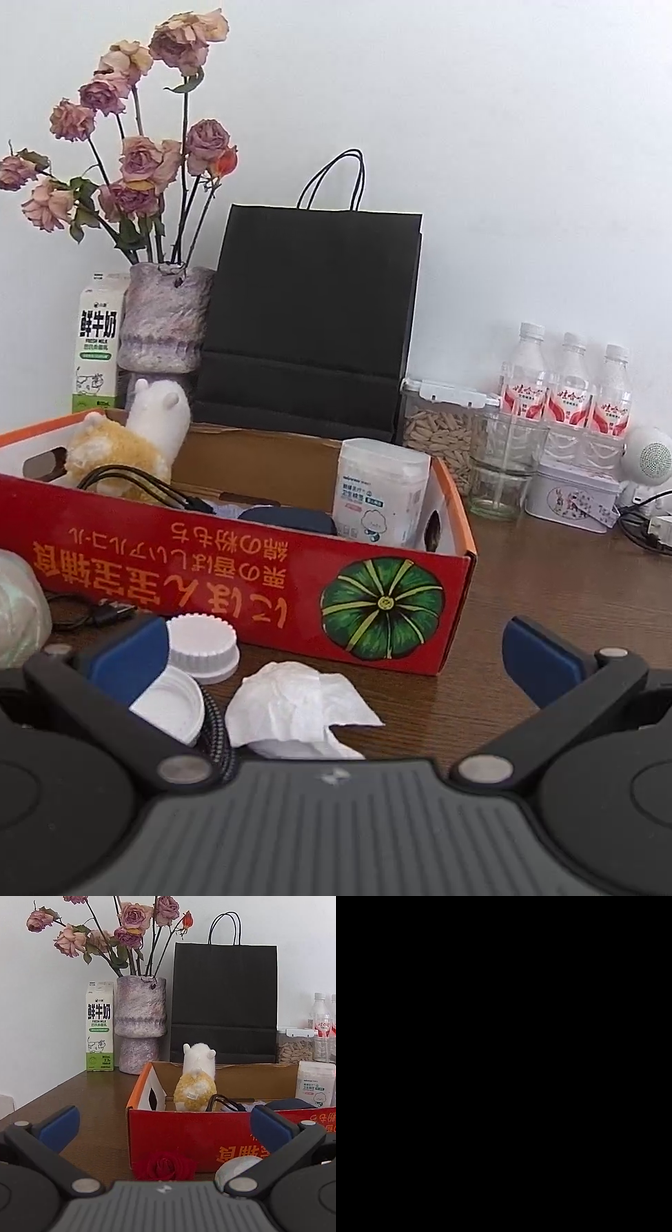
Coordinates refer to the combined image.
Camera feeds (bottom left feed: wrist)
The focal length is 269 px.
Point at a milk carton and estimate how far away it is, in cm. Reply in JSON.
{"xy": [99, 1025], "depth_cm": 66.6}
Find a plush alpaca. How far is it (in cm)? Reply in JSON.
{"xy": [196, 1084], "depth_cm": 32.5}
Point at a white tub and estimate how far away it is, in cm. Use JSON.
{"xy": [315, 1084], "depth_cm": 37.1}
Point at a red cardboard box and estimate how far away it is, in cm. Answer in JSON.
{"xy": [196, 1134], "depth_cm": 23.7}
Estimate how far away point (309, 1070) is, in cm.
37.9
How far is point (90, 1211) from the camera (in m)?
0.048
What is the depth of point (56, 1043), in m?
0.788
